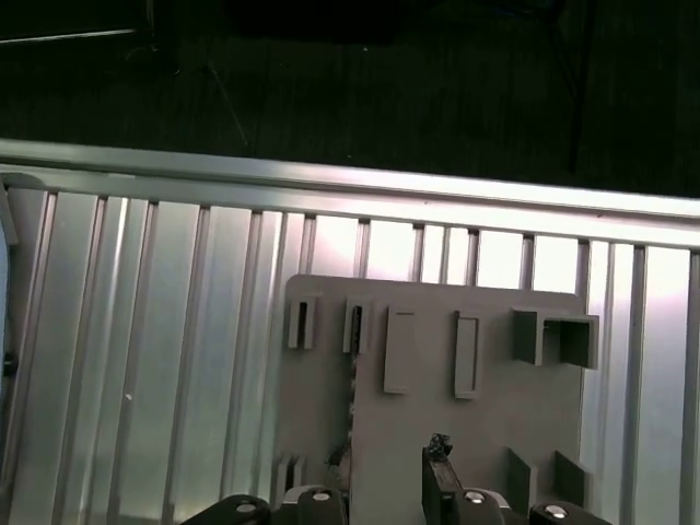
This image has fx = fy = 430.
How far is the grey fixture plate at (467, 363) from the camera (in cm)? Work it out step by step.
Real size ≈ 20.7 cm
Edge pixels: (280, 397), (579, 412)
Size in pixels = sqrt((579 - 280)^2 + (412 - 397)^2) = 299 px
Depth = focal length * real size / size in pixels = 430 * 20.7 / 299 = 29.8 cm
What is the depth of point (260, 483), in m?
0.303
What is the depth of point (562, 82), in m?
1.130
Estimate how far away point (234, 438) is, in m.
0.307
